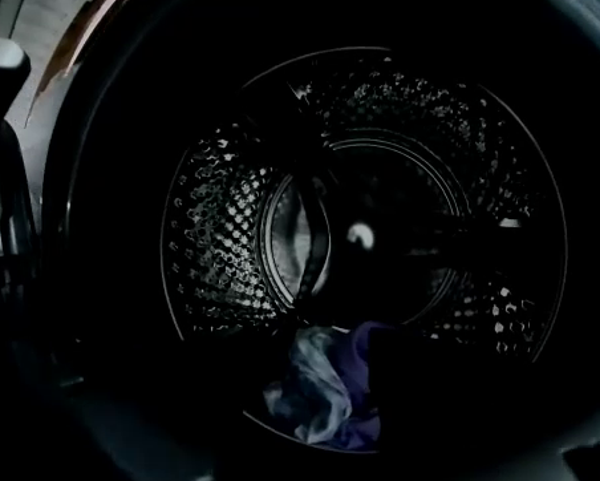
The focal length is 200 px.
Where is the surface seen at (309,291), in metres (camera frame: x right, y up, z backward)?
(0.027, -0.140, -0.541)

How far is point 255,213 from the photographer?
0.515m

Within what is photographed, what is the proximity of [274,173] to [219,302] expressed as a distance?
0.343 metres

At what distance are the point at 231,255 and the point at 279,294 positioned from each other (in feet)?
0.569

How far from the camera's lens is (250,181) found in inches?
18.36

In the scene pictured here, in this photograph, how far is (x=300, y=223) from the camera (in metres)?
0.544

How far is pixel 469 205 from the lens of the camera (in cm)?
37.7

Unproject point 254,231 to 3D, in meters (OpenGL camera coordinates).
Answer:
(-0.120, 0.022, -0.523)

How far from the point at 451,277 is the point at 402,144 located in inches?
13.85

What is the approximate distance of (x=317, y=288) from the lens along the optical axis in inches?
21.11

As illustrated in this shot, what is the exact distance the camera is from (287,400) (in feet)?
0.641

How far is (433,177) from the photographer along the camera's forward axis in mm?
420

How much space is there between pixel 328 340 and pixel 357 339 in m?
0.039

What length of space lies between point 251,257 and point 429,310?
0.474m

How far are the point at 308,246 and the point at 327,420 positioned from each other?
1.368 feet

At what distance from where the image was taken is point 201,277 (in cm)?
37.8

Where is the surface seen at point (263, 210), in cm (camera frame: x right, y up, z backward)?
(-9.9, 8.1, -54.0)

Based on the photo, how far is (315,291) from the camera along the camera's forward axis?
538mm
